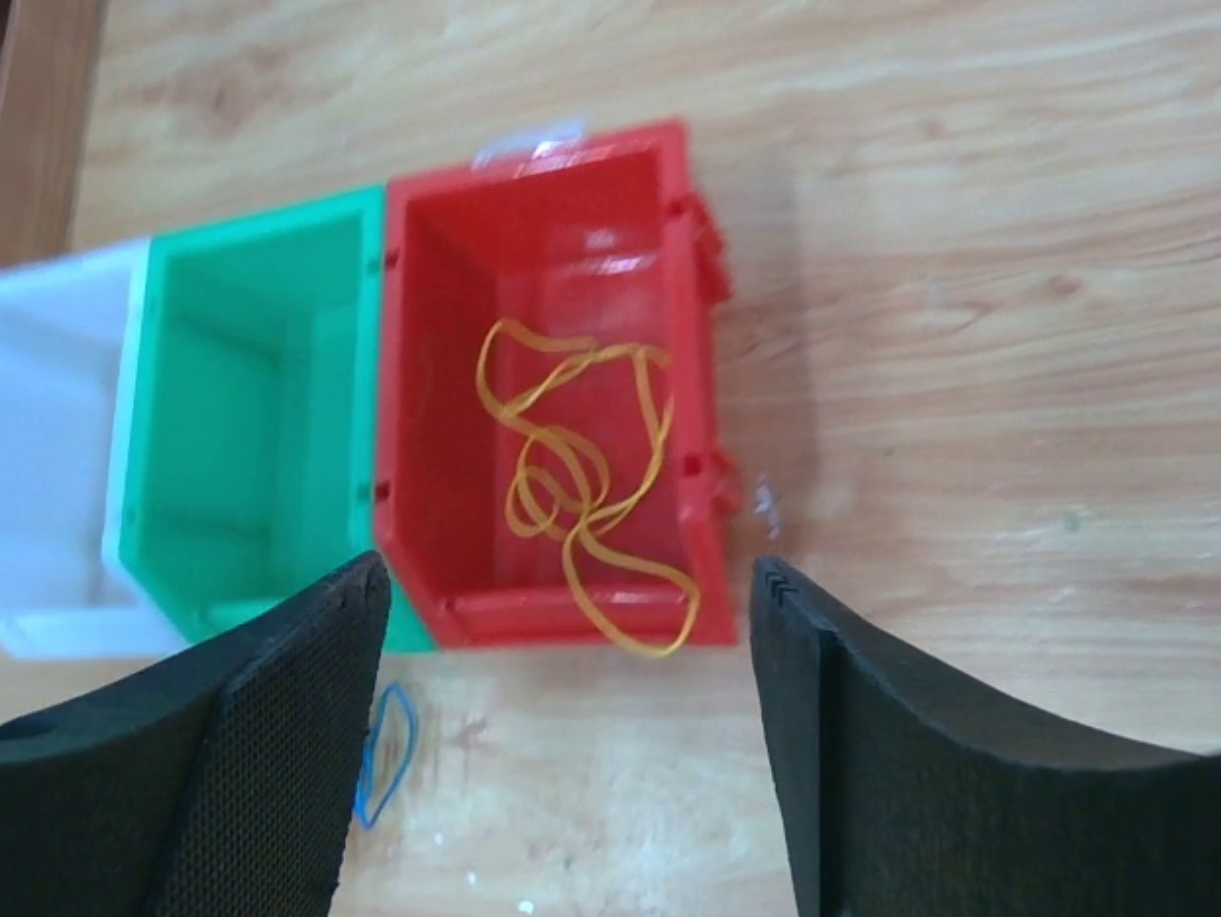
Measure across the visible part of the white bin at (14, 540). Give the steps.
True size ≈ 18.6 cm
Edges: (21, 268), (59, 656)
Apparent size = √((59 − 21)² + (656 − 268)²) = 390 px
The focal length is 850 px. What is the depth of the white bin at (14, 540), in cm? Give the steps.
Distance from the camera = focal length × true size / apparent size = 850 × 18.6 / 390 = 40.5 cm
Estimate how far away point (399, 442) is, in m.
0.304
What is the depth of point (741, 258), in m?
0.356
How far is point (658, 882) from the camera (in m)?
0.320
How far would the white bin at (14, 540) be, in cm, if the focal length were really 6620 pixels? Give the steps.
Distance from the camera = focal length × true size / apparent size = 6620 × 18.6 / 390 = 315.7 cm
